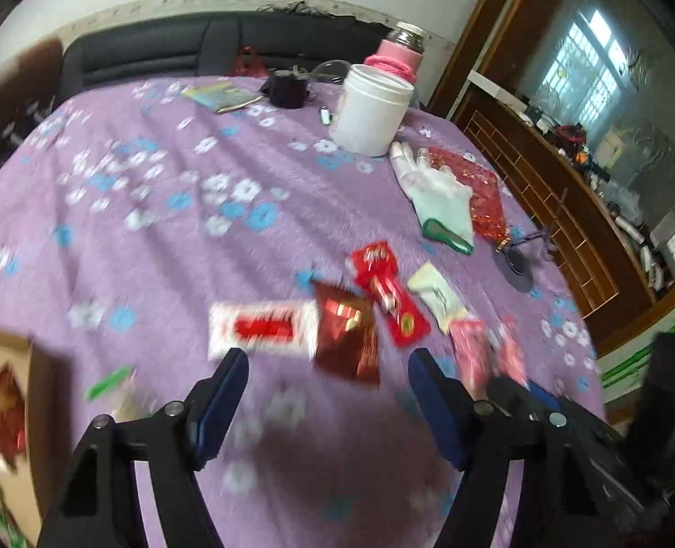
| the brown wooden cabinet seen at 538,174 range from camera | 75.0 cm |
| pixel 367,378 depth value | 17.9 cm |
| farther from camera (pixel 447,428 vs pixel 183,211) | Pixel 183,211 |
| estimated depth of pixel 258,425 | 14.4 cm |
